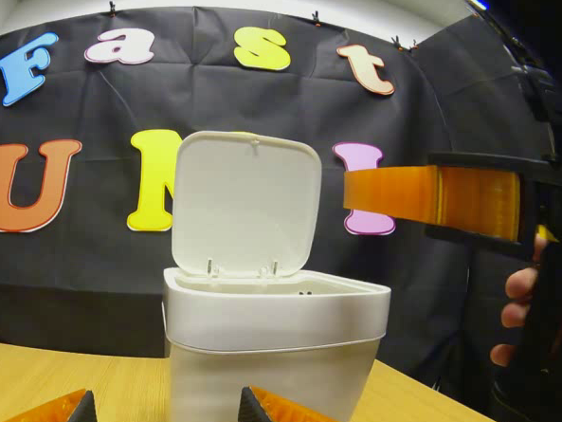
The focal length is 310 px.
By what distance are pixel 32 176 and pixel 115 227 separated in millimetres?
272

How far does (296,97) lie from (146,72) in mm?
431

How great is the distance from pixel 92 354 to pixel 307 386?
22.53 inches

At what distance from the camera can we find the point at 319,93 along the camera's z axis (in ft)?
2.892

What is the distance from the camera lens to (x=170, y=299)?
0.605ft

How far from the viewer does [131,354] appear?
534 mm

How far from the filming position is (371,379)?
53.5cm

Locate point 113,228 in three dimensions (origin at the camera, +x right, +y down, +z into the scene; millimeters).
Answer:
(-363, 34, 588)

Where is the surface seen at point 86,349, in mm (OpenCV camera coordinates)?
(-414, 344, 497)

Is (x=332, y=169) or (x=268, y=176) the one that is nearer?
(x=268, y=176)

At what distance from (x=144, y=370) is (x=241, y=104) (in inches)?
30.88

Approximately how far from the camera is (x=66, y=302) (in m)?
0.500

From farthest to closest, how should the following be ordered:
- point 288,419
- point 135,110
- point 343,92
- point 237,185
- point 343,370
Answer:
point 343,92 → point 135,110 → point 237,185 → point 343,370 → point 288,419

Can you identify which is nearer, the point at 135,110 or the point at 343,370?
the point at 343,370

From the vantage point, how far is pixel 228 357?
0.563ft

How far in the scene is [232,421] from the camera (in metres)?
0.170

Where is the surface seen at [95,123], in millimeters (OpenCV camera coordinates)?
(-441, -280, 644)

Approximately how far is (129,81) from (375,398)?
40.31 inches

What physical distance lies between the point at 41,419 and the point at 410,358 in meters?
0.990

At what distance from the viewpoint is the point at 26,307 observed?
459mm

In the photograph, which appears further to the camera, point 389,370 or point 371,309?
point 389,370

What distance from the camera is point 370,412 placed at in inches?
15.88

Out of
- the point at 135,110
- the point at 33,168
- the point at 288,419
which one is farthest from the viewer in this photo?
the point at 135,110
